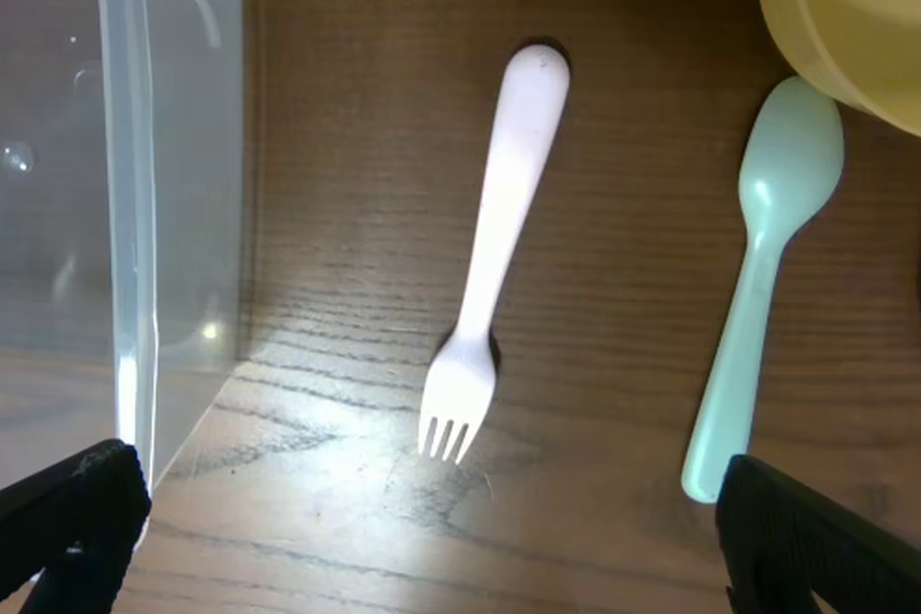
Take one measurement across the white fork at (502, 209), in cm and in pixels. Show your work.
Actual span ≈ 15.8 cm
Opposite edges: (442, 457), (543, 44)
Span in the image = sqrt((543 - 442)^2 + (457 - 44)^2) = 425 px
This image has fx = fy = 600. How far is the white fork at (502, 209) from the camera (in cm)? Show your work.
Distance = focal length * actual span / span in the image = 600 * 15.8 / 425 = 22.3 cm
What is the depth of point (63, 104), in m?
0.216
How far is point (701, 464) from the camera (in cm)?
23.0
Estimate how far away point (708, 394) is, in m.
0.224
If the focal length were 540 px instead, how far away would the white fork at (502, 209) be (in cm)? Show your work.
Distance = focal length * actual span / span in the image = 540 * 15.8 / 425 = 20.1 cm
